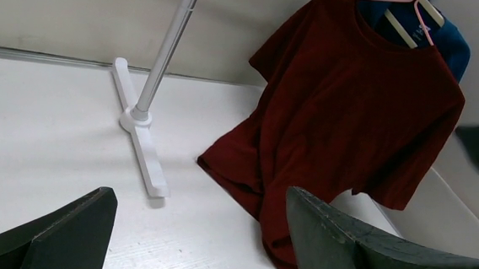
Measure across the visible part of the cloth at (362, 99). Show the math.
Actual size: about 45.5 cm
Opposite edges: (234, 197), (433, 46)
Size in pixels = sqrt((433 - 234)^2 + (197 - 46)^2) = 250 px
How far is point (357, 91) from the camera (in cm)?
67.5
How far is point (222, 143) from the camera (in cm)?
71.4
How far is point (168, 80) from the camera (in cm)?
80.5
